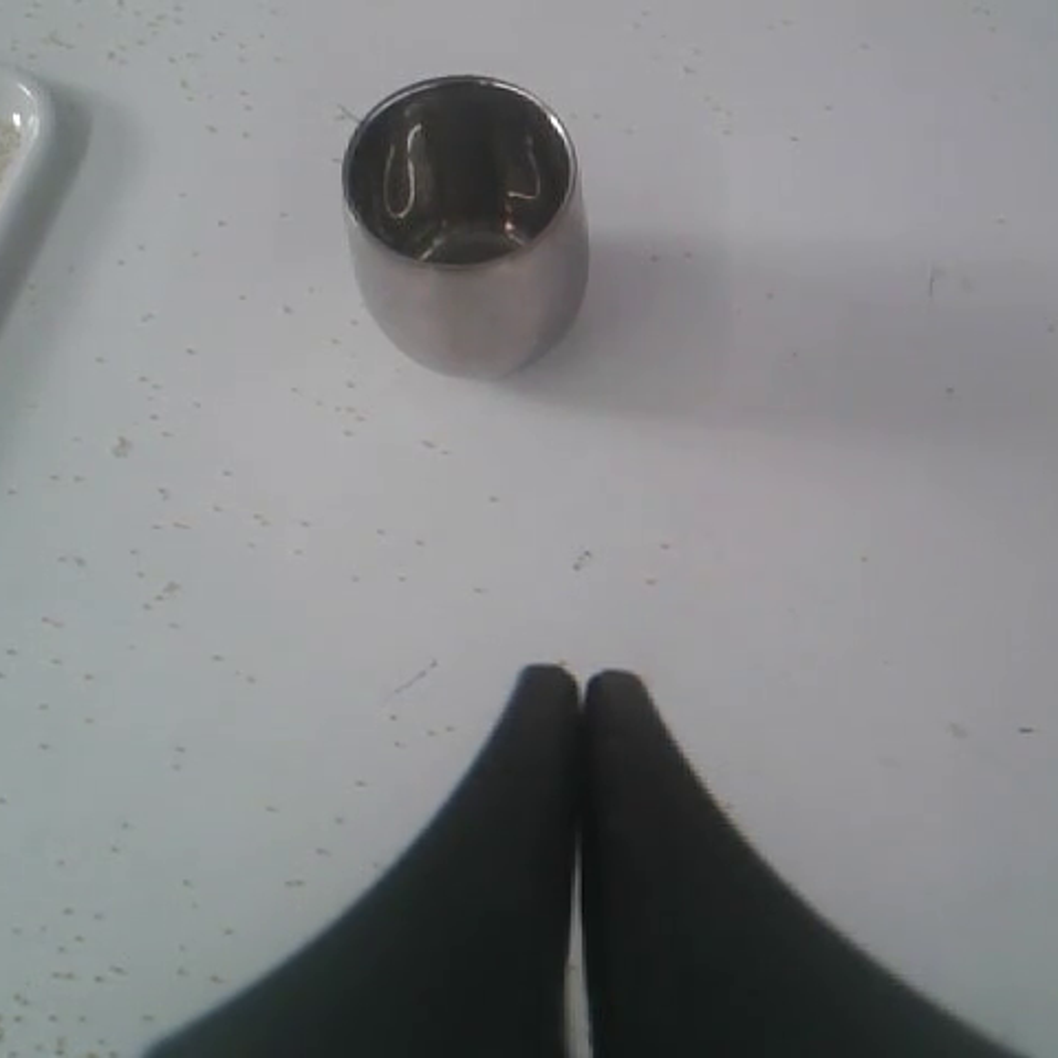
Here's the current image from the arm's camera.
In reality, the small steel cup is 7 cm wide.
